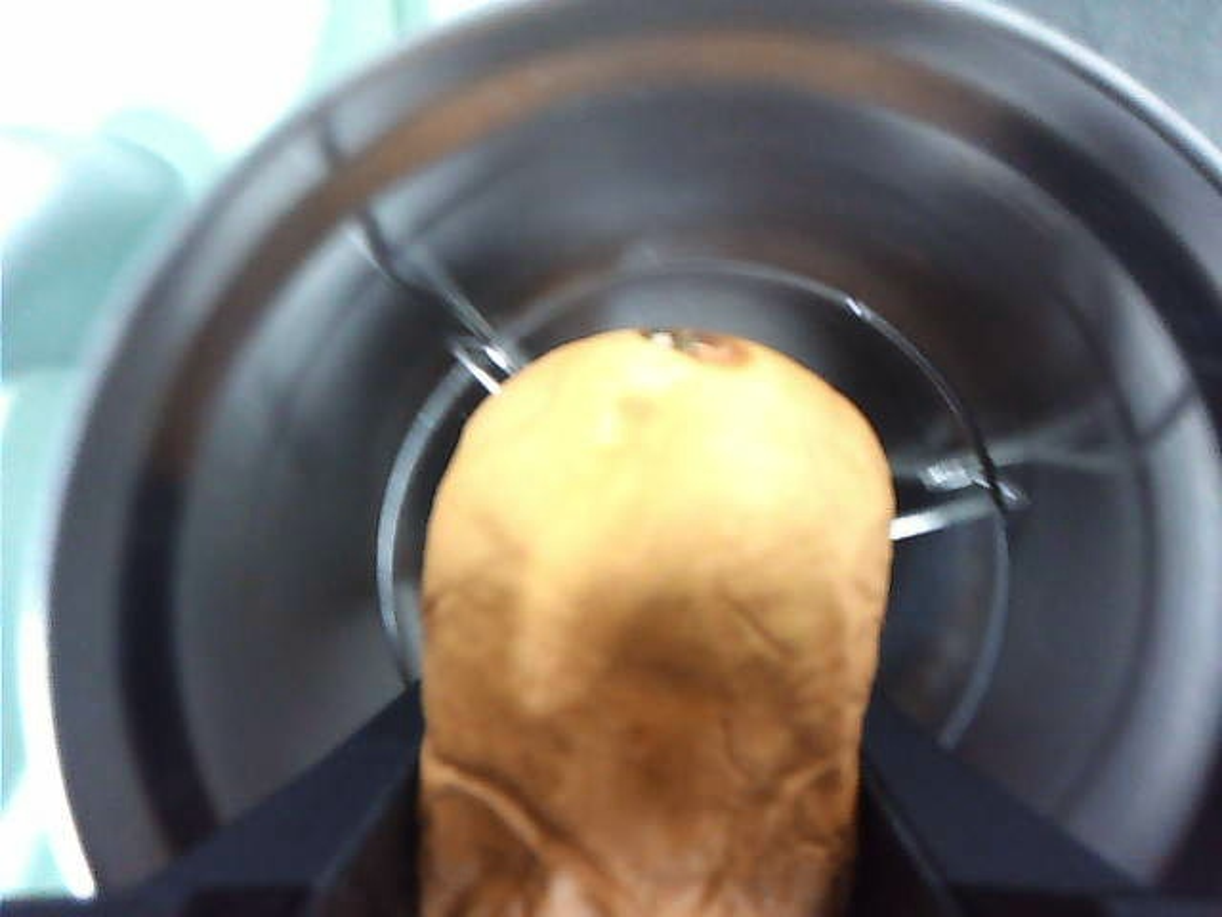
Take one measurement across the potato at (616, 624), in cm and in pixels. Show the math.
True size ≈ 4.3 cm
Opposite edges: (422, 622), (880, 627)
Size in the image = √((880 − 422)² + (627 − 622)²) = 458 px
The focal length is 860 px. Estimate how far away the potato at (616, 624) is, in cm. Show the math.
Distance = focal length × true size ÷ size in the image = 860 × 4.3 ÷ 458 = 8.1 cm
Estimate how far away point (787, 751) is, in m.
0.07
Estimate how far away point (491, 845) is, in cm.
7.5
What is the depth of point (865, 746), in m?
0.09
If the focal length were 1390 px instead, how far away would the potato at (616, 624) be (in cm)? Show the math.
Distance = focal length × true size ÷ size in the image = 1390 × 4.3 ÷ 458 = 13.1 cm
